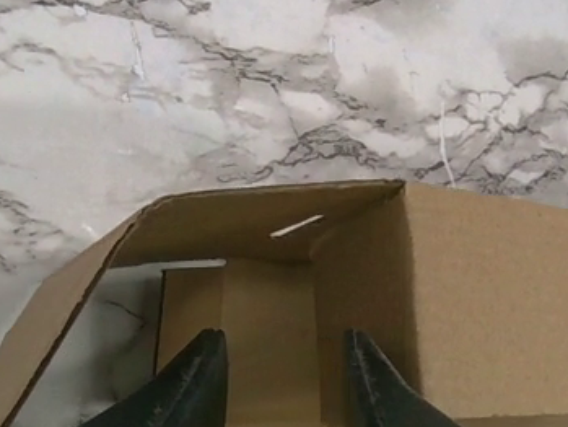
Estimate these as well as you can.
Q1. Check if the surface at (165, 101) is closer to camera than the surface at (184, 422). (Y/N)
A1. N

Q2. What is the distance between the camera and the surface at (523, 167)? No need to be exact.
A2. 0.31 m

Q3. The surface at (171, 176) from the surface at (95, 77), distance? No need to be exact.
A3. 0.04 m

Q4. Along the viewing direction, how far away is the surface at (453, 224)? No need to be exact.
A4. 0.15 m

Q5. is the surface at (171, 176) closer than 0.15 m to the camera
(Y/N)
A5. N

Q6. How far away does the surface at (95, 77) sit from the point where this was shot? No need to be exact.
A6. 0.21 m

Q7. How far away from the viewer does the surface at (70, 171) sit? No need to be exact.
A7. 0.21 m

